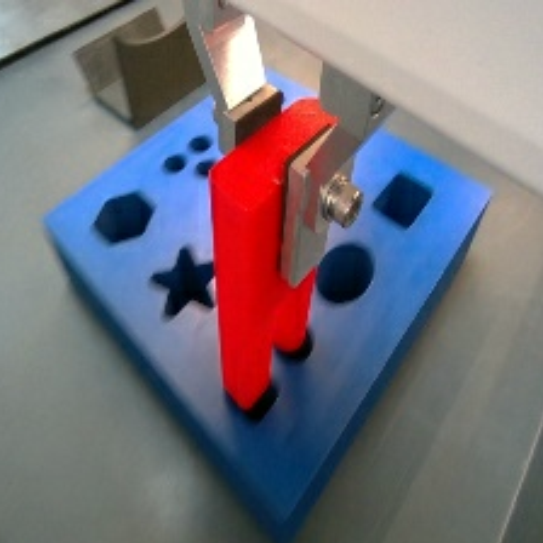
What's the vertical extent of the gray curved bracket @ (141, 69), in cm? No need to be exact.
7cm
